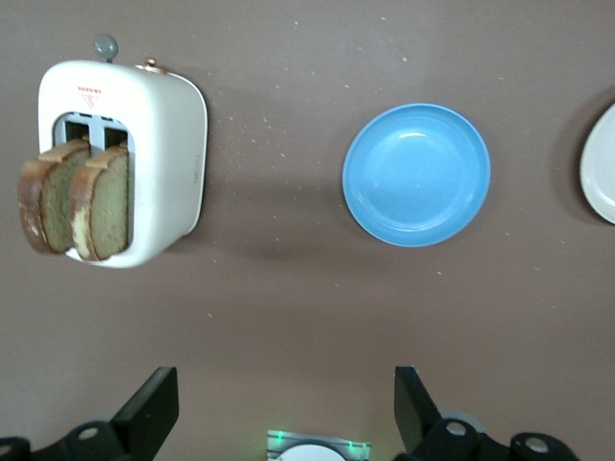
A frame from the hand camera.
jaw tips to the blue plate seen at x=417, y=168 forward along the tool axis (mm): 372
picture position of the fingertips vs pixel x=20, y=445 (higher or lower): higher
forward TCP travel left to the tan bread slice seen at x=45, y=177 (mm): 178
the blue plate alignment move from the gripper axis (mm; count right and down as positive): (+160, -123)
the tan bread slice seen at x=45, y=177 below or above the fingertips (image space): above
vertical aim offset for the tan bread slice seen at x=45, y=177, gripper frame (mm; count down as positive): -99
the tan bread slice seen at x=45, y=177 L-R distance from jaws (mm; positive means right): -230
